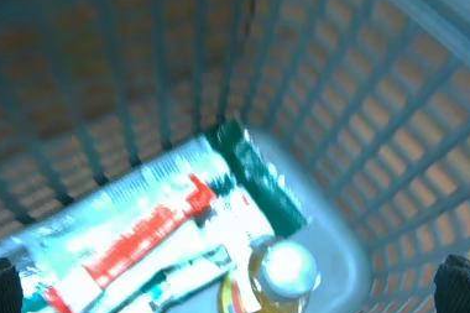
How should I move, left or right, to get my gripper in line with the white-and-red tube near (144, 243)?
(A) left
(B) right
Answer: A
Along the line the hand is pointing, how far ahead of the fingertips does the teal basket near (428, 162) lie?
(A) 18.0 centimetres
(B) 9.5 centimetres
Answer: A
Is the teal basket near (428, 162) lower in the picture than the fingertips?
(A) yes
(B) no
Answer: B
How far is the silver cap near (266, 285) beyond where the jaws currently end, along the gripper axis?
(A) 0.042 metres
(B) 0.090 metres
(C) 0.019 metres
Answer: B
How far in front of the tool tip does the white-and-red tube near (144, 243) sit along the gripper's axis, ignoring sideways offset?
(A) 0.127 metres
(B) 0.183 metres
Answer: B
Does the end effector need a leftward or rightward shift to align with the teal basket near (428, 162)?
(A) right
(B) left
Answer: A
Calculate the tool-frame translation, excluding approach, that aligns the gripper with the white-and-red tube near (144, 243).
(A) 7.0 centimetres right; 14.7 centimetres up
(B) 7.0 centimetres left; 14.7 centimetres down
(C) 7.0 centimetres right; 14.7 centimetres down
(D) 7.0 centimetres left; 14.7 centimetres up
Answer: B
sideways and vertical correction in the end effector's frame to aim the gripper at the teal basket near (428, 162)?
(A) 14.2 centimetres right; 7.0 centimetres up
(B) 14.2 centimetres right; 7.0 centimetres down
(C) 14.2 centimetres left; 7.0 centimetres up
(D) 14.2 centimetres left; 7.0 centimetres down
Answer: B
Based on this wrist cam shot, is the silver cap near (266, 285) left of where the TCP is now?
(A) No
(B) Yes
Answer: A
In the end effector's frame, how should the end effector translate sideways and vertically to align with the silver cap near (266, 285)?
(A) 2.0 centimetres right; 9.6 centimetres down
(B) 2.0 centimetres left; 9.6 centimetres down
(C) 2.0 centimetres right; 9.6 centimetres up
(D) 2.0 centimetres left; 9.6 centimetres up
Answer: A
